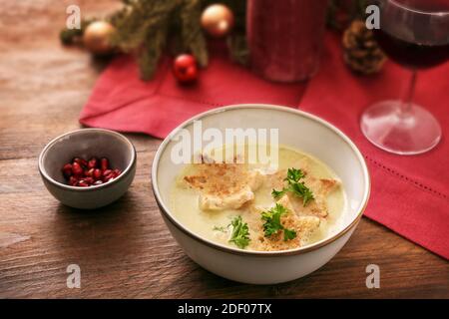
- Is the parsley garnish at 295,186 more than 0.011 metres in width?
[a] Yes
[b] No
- [a]
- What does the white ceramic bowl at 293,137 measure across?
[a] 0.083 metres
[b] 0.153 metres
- [b]
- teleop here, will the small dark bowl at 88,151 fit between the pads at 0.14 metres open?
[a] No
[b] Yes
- [b]
